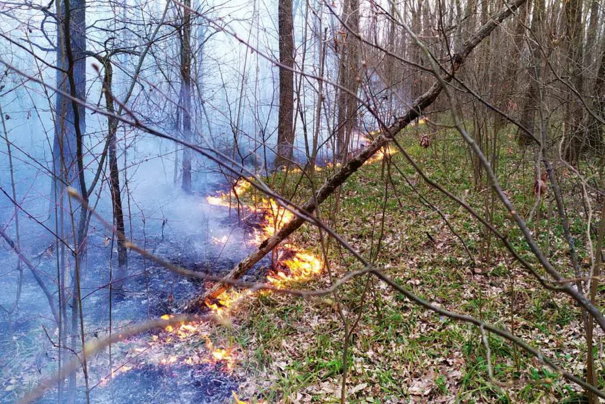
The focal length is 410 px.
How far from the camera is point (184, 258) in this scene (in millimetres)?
5809

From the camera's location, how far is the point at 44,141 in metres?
4.37

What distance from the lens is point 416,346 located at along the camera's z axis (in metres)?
3.94

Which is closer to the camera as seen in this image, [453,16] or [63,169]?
[63,169]

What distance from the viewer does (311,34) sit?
5527mm

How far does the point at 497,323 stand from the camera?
12.9 ft

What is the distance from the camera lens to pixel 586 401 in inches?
116

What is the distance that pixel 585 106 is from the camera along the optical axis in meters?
2.41

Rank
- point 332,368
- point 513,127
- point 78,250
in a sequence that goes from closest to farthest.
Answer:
point 78,250, point 332,368, point 513,127

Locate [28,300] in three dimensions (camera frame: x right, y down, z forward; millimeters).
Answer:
(-2881, 1029, 4316)

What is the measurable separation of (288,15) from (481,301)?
5.17m

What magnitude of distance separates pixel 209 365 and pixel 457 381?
2.37 m

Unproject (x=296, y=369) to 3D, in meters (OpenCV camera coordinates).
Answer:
(-0.06, 1.62, 3.96)

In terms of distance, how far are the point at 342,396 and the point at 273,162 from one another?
614cm

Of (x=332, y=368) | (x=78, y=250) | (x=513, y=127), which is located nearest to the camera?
(x=78, y=250)

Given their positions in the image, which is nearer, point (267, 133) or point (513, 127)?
point (267, 133)

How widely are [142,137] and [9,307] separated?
2209 millimetres

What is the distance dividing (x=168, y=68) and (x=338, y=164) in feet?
10.4

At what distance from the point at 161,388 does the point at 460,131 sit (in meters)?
3.87

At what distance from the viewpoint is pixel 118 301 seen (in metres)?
4.87

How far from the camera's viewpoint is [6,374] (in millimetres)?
3787

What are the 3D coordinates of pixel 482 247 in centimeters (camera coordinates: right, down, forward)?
(236, 60, 538)

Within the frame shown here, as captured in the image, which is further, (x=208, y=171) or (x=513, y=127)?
(x=513, y=127)
